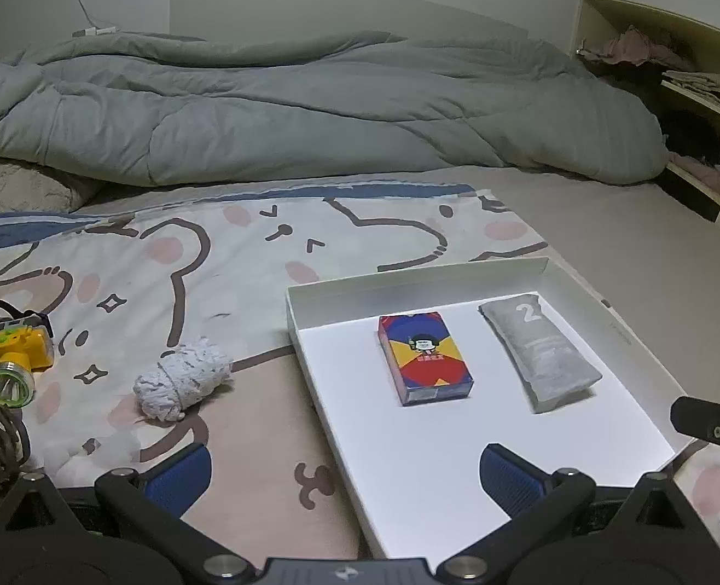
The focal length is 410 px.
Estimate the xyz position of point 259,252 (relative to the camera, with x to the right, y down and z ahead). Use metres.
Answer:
(-0.116, -0.049, 0.465)

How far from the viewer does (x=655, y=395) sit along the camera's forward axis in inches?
12.52

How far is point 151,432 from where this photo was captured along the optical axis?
26.9cm

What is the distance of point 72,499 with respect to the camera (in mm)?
70

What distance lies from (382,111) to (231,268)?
482 millimetres

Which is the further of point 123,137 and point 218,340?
point 123,137

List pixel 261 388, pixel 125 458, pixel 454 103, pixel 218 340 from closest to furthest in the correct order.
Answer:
pixel 125 458, pixel 261 388, pixel 218 340, pixel 454 103

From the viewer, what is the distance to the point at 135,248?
0.448 metres

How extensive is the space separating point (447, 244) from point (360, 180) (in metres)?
0.231

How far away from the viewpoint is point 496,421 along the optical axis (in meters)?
0.312

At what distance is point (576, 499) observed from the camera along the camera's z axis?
2.92 inches

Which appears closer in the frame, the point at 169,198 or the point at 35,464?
the point at 35,464

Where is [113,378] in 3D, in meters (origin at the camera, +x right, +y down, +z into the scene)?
(-0.218, 0.070, 0.309)

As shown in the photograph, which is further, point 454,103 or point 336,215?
point 454,103

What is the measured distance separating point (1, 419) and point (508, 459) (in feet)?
1.094

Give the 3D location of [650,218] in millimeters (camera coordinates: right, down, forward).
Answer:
(711, -212, 813)

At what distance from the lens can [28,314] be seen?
31.9 centimetres

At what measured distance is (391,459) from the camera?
27.8cm

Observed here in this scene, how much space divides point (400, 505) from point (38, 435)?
29.8 cm

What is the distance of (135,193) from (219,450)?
56.4cm

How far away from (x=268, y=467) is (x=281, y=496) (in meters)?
0.025

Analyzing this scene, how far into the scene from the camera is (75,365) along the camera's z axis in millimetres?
320

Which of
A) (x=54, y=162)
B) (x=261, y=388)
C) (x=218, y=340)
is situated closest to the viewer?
(x=261, y=388)
